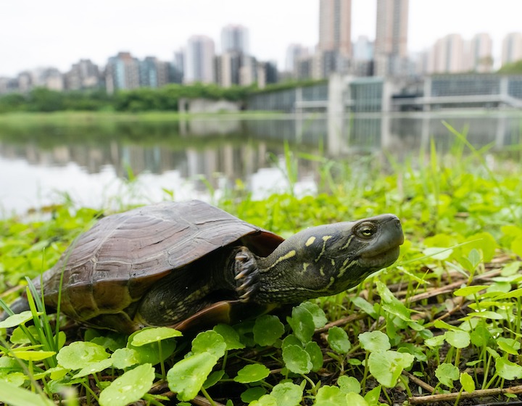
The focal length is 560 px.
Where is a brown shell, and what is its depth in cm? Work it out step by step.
Pixel: (141, 254)
Opposite edges: (46, 289), (276, 235)
Apparent size = √((276 − 46)² + (289 − 235)²) = 236 px
Physical size ≈ 14.5 cm
Depth = focal length × physical size / apparent size = 560 × 14.5 / 236 = 34.4 cm
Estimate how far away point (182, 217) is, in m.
0.345
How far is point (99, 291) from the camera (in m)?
0.341
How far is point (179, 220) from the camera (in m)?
0.344
